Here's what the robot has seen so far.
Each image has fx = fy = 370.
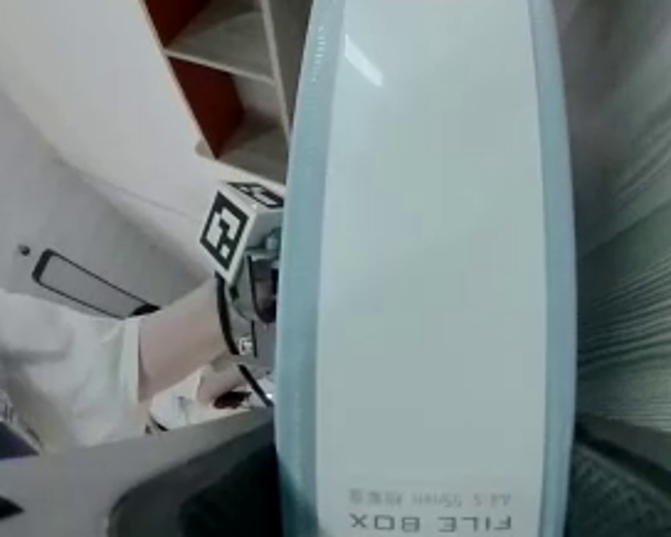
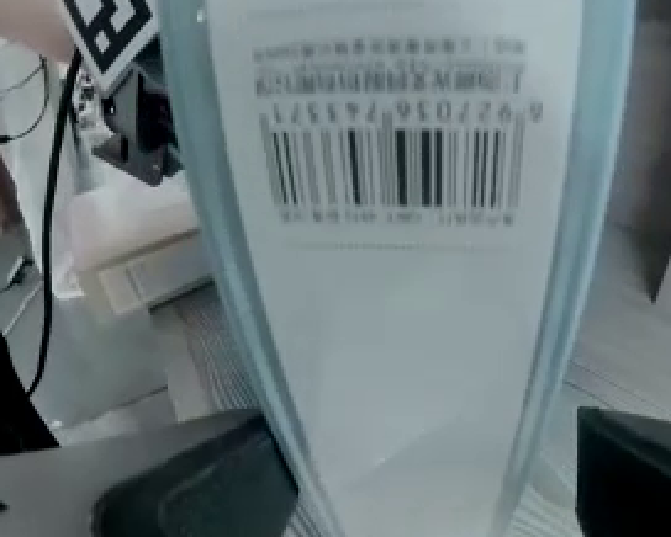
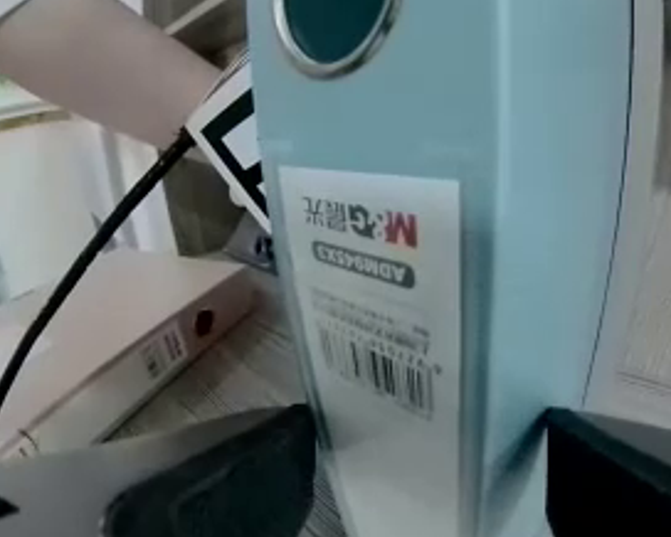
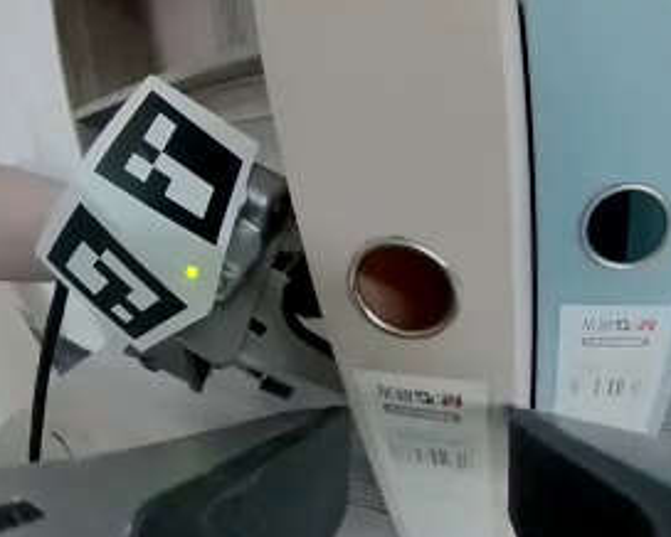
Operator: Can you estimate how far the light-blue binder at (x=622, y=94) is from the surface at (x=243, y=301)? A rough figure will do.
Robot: 17 centimeters
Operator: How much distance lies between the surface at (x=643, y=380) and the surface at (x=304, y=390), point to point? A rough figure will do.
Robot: 15 centimeters
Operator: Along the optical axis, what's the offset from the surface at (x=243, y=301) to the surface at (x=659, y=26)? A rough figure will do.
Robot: -12 centimeters
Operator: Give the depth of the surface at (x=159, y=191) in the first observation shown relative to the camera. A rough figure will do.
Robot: 175 centimeters
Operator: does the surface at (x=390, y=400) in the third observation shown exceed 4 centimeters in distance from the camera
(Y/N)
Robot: Y
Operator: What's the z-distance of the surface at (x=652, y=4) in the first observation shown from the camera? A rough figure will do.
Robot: 15 centimeters
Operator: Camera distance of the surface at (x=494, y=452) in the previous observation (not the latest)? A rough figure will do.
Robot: 7 centimeters
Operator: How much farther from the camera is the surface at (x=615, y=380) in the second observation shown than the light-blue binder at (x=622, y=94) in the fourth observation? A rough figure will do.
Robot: 12 centimeters
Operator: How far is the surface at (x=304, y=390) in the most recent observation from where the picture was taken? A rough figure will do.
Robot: 18 centimeters
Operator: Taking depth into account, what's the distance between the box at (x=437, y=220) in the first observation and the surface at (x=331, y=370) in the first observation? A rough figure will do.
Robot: 3 centimeters
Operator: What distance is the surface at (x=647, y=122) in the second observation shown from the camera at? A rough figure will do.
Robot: 28 centimeters
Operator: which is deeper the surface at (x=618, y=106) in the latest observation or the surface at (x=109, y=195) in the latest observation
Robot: The surface at (x=109, y=195) in the latest observation
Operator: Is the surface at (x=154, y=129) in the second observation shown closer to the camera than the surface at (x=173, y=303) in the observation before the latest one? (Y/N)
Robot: Y
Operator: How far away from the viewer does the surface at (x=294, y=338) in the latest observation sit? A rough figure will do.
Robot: 19 centimeters
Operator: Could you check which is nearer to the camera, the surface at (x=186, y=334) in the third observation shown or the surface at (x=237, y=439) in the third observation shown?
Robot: The surface at (x=237, y=439) in the third observation shown
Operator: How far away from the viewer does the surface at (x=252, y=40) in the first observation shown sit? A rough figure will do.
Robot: 52 centimeters
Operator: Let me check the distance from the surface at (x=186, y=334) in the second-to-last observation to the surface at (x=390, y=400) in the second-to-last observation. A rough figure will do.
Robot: 34 centimeters
